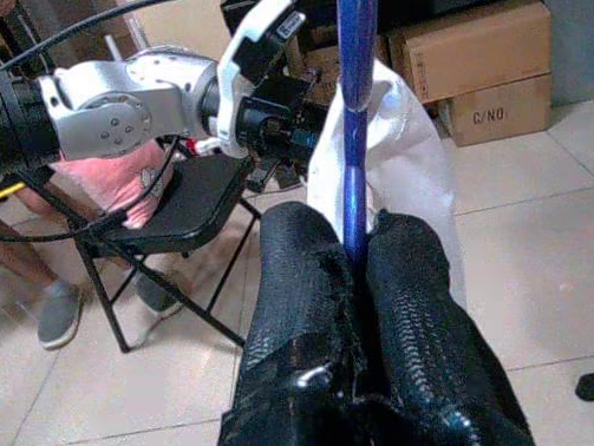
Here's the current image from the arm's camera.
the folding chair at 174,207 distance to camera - 101.4 centimeters
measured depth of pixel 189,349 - 122.1 centimeters
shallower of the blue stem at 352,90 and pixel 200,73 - the blue stem at 352,90
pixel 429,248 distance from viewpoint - 8.4 centimeters
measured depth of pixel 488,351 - 6.6 centimeters
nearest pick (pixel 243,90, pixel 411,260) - pixel 411,260
